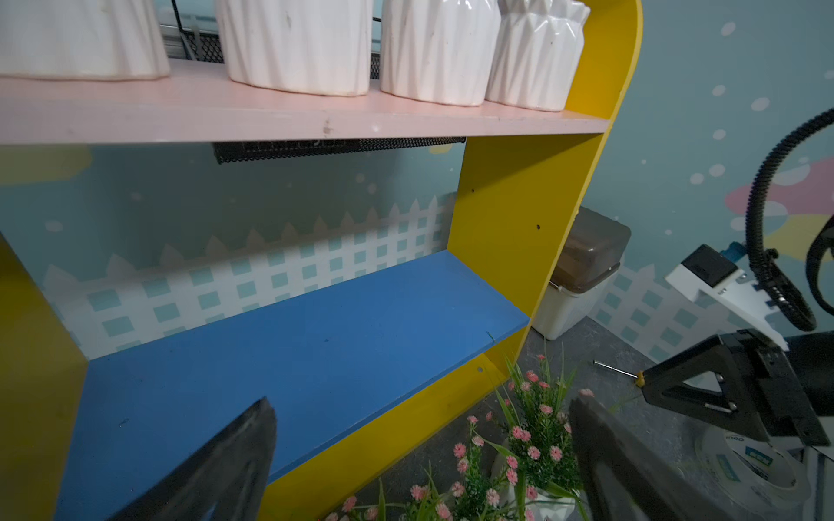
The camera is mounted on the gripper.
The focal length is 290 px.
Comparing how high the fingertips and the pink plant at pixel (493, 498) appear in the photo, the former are higher.
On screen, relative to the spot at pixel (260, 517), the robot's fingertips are higher.
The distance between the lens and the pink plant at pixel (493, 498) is 0.231 meters.
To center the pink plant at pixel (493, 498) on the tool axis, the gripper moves 0.058 meters to the right and 0.179 meters down.
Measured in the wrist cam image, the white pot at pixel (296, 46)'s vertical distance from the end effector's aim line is 0.110 meters up.
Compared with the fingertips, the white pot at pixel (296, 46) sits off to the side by 0.067 meters to the left.
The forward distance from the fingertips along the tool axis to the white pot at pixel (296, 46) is 0.125 meters.
